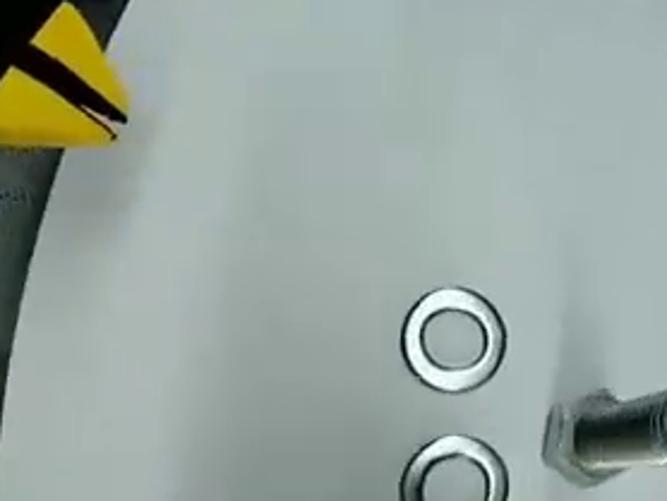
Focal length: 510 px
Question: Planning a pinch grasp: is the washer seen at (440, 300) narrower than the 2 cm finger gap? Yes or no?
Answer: no

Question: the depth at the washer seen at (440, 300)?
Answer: about 6.9 in

